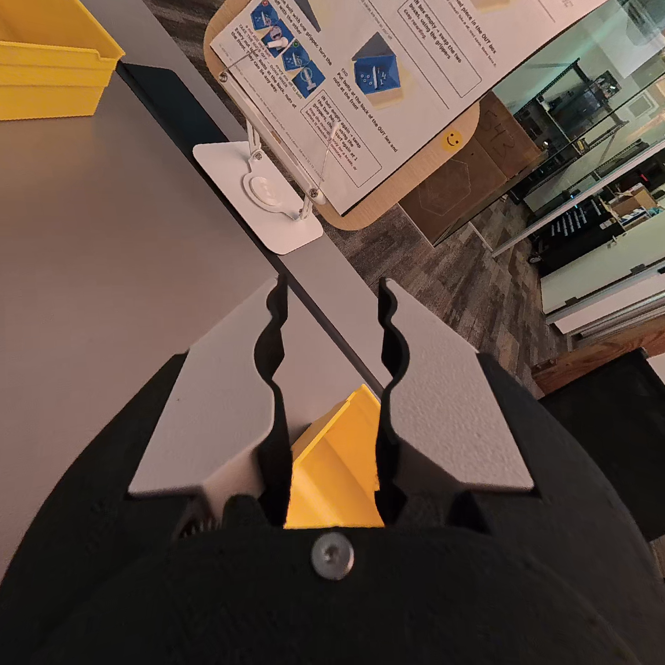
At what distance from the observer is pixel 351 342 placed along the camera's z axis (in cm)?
59.0

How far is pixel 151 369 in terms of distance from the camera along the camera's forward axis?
0.375 metres

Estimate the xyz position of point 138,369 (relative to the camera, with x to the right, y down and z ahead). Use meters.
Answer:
(-0.198, 0.035, 0.367)

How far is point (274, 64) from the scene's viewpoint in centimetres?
43.7

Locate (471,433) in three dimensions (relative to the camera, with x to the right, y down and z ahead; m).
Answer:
(0.028, 0.020, 0.072)

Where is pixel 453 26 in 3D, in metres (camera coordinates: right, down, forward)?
(0.139, -0.355, 0.383)

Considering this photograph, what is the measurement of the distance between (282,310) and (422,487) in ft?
0.245

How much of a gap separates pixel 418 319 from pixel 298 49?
0.486 m

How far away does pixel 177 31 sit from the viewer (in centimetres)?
197.1

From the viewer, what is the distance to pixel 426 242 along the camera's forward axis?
283.6 centimetres

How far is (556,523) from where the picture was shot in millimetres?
59

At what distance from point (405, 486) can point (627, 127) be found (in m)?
6.040

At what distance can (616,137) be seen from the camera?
4246mm

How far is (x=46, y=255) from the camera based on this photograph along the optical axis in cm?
35.7

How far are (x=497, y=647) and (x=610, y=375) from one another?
0.893 m

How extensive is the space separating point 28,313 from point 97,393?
0.096m

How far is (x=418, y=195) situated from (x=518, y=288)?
1.817 m

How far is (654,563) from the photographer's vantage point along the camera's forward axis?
5.5cm
